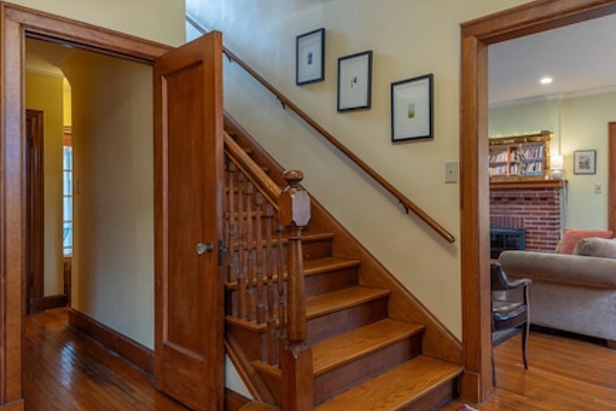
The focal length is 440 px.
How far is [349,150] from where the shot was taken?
3187mm

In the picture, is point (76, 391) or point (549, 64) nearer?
point (76, 391)

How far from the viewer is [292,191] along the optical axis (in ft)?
6.35

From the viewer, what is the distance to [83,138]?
13.1 feet

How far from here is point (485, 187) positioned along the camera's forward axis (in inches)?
96.4

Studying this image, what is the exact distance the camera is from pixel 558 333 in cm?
365

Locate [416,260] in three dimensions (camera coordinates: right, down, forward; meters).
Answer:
(0.70, 0.35, 2.75)

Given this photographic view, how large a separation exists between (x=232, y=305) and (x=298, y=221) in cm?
77

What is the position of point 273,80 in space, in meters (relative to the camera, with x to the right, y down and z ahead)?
(-0.29, -1.10, 3.87)

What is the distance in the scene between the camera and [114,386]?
2.89 metres

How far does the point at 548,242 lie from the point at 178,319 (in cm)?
517

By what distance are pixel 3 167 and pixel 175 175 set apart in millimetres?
799

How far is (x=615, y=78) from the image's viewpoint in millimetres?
5170

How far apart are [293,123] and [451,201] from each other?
5.36ft

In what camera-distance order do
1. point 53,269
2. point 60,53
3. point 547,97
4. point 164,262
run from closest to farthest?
point 164,262
point 60,53
point 53,269
point 547,97

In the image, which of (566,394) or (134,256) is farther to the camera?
(134,256)

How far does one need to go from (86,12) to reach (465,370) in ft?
9.66

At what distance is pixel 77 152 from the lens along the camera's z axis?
413 cm

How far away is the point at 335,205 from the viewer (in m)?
3.34

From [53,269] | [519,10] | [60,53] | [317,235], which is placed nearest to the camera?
[519,10]

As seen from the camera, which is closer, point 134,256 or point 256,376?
point 256,376

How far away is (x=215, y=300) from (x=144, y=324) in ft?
3.54

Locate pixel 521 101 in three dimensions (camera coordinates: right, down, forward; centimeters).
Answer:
(318, -155, 625)
